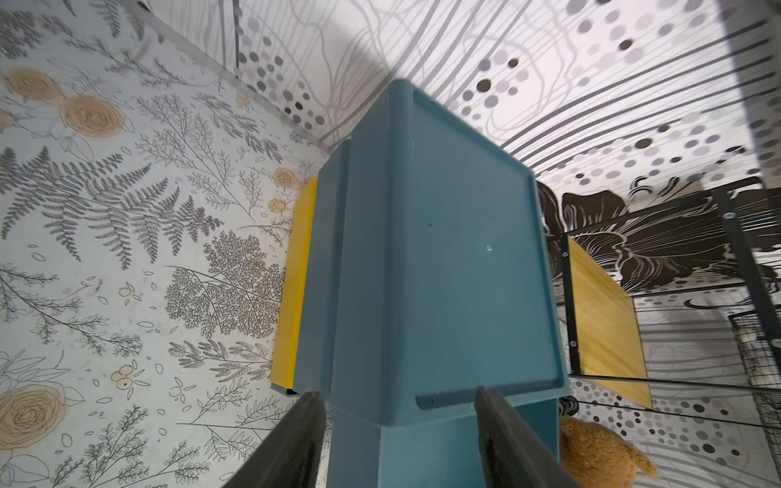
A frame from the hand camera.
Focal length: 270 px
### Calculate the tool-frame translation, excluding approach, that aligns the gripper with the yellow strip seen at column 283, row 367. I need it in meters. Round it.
The sideways and vertical offset from the gripper's axis to the yellow strip seen at column 283, row 367 is 0.10 m to the left and 0.12 m down.

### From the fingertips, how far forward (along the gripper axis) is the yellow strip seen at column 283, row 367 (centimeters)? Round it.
12 cm forward.

